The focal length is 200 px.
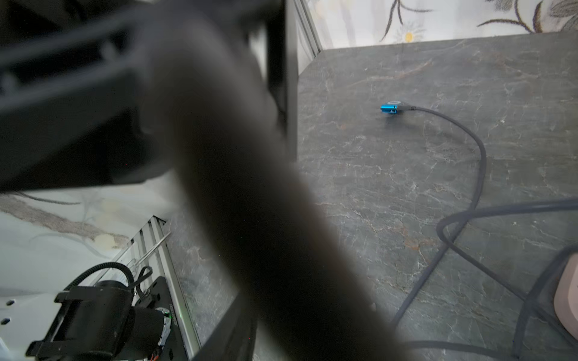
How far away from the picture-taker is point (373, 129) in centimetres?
39.0

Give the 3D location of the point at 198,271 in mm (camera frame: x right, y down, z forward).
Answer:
(-187, 177, 400)

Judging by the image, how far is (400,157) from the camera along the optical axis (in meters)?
0.33

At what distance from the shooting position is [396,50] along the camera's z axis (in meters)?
0.50

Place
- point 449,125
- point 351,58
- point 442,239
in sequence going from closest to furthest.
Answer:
point 442,239, point 449,125, point 351,58

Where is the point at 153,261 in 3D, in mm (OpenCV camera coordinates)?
(-325, 188, 474)

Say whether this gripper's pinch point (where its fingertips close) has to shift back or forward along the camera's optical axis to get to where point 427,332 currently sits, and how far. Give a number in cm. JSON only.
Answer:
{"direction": "forward", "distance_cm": 11.2}

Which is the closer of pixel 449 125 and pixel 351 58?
pixel 449 125

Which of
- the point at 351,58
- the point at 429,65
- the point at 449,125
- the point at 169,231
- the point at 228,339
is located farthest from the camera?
the point at 351,58

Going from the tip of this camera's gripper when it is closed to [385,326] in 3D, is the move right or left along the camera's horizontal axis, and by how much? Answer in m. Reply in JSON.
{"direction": "right", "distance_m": 0.101}

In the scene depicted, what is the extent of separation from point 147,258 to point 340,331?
22.94 inches

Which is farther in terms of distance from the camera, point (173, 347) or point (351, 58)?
point (351, 58)

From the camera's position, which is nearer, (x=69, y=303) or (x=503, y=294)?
(x=503, y=294)

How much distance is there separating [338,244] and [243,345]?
0.789 ft

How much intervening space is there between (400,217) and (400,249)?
42mm

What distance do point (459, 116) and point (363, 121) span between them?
0.500 feet

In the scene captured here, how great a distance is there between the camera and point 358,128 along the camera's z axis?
410mm

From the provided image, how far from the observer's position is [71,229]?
0.49 metres

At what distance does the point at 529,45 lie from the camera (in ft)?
1.10

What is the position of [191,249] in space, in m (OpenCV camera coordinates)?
(-0.222, 0.152, 0.445)

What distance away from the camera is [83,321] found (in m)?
0.25

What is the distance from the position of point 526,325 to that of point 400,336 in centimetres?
10.6

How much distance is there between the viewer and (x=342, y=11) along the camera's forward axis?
57.9cm

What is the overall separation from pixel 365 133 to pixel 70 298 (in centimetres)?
50.3

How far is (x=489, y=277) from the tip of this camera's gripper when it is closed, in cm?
23.4

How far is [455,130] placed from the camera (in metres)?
0.31

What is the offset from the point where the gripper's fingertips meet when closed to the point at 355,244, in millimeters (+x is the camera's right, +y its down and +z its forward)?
(88, 40, 193)
